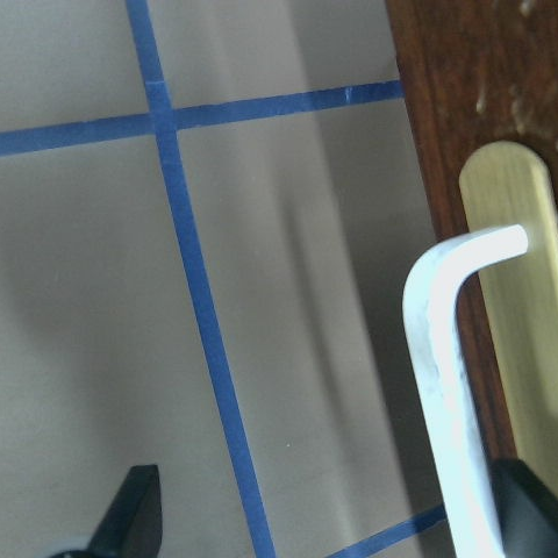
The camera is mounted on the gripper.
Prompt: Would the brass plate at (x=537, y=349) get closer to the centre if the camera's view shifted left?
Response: no

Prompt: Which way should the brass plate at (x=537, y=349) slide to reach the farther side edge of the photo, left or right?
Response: left

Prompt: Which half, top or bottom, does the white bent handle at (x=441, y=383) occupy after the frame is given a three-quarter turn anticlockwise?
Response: bottom

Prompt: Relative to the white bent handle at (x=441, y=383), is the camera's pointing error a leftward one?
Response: yes

